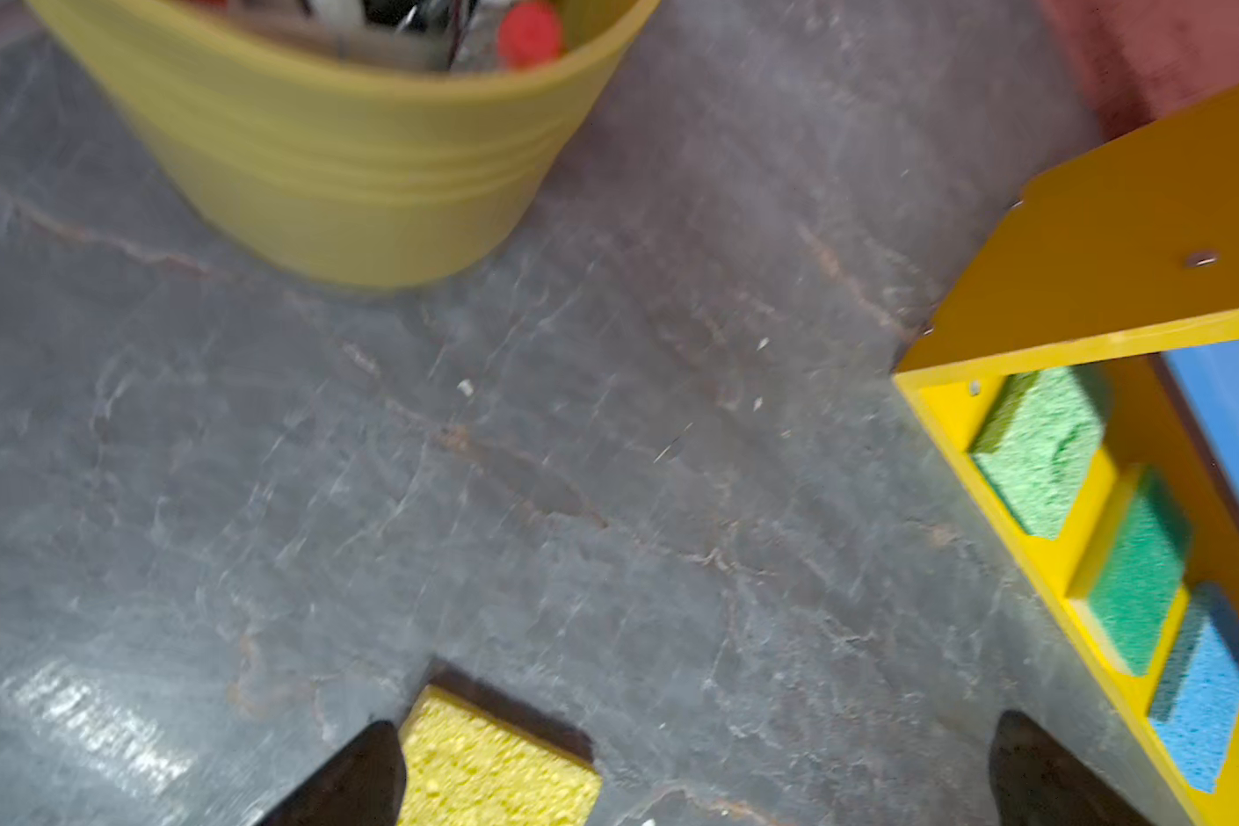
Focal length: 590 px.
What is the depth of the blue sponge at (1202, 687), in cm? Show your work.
Real span ≈ 12.2 cm
Opposite edges: (1177, 765), (1230, 605)
Span in the image = √((1230 - 1177)² + (765 - 605)²) = 169 px
Distance = focal length × real span / span in the image = 590 × 12.2 / 169 = 42.6 cm
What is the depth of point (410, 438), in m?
0.223
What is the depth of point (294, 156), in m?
0.101
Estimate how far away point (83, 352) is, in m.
0.182
